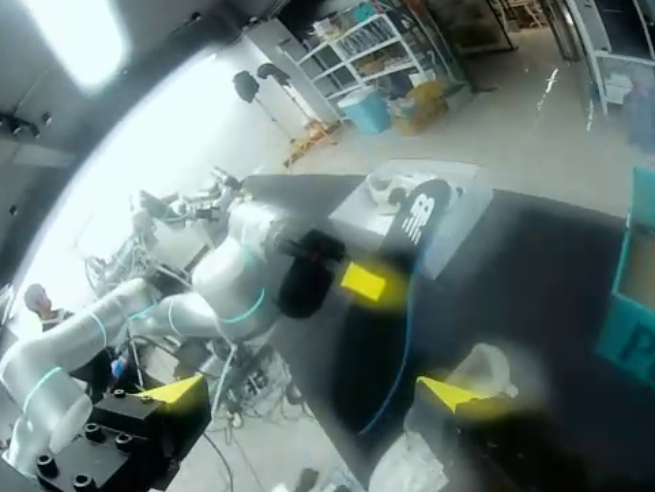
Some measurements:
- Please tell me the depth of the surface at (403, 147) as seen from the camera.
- Around 10 ft
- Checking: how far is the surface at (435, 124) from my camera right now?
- Around 10 ft
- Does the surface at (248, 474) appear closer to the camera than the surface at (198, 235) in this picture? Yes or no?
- Yes
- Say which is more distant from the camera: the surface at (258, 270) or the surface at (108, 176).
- The surface at (108, 176)
